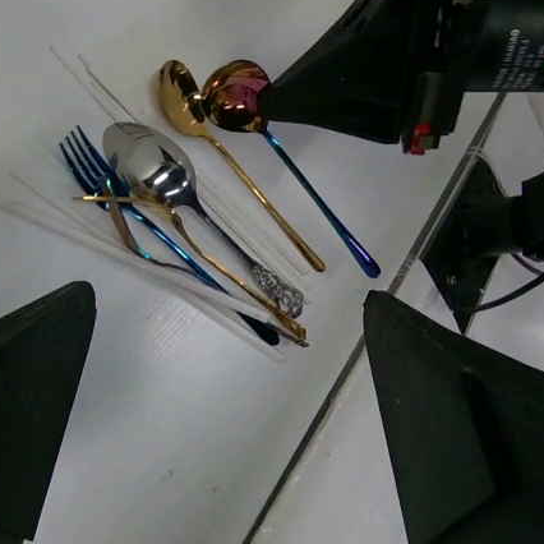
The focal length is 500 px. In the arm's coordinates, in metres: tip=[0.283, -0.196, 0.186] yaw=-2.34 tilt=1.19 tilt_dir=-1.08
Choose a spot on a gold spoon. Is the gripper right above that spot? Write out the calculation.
Gold spoon: pixel (179, 96)
Spot straight below the gripper: (49, 317)
Gap right in the picture ≈ 0.063 m
Gap up in the picture ≈ 0.146 m
Picture right, in the arm's axes = (cos(yaw), sin(yaw)) = (cos(-2.34), sin(-2.34)) = (-0.696, -0.718)
Picture up, in the arm's axes = (-sin(yaw), cos(yaw)) = (0.718, -0.696)
Move = gap right × picture right + gap up × picture up = 0.063 × (-0.696, -0.718) + 0.146 × (0.718, -0.696) = (0.061, -0.147) m
Goal = tip + move = (0.283, -0.196) + (0.061, -0.147) = (0.344, -0.343) m
Distance to move = √(0.061² + (-0.147)²) = 0.159 m
Lined up (within 0.02 m)? 0.159 ≥ 0.02, so no
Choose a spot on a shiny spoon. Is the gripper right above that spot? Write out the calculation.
Shiny spoon: pixel (230, 91)
Spot straight below the gripper: (49, 317)
Gap right in the picture ≈ 0.051 m
Gap up in the picture ≈ 0.115 m
Picture right, in the arm's axes = (cos(yaw), sin(yaw)) = (cos(-2.34), sin(-2.34)) = (-0.696, -0.718)
Picture up, in the arm's axes = (-sin(yaw), cos(yaw)) = (0.718, -0.696)
Move = gap right × picture right + gap up × picture up = 0.051 × (-0.696, -0.718) + 0.115 × (0.718, -0.696) = (0.047, -0.117) m
Goal = tip + move = (0.283, -0.196) + (0.047, -0.117) = (0.330, -0.313) m
Distance to move = √(0.047² + (-0.117)²) = 0.126 m
Lined up (within 0.02 m)? 0.126 ≥ 0.02, so no
